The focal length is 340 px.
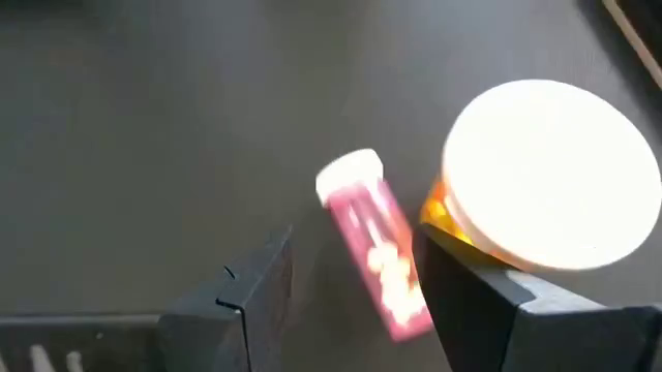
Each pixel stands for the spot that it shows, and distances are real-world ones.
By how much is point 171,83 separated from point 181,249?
0.093 meters

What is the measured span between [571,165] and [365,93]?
108mm

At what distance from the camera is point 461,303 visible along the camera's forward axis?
2.99 inches

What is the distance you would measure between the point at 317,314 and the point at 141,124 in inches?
5.13

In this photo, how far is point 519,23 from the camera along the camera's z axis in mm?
178

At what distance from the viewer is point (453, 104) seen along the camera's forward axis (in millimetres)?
164

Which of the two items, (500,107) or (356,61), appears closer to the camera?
(500,107)

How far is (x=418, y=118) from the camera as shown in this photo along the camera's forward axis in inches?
6.39

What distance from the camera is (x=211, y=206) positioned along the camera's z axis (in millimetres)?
154

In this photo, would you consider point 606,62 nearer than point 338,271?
No

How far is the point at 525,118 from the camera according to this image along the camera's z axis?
8.4cm

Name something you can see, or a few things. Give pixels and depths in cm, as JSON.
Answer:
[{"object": "orange bottle", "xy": [551, 173], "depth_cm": 7.9}]

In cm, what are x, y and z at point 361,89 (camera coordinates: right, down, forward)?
(1.7, -4.8, 17.1)

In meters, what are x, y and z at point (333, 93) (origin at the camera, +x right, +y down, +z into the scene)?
(0.002, -0.046, 0.171)

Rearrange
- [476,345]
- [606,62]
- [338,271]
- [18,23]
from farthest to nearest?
[18,23]
[606,62]
[338,271]
[476,345]

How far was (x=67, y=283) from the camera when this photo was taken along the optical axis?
145 millimetres

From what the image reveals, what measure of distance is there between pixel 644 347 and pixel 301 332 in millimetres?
113

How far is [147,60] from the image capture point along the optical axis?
189mm
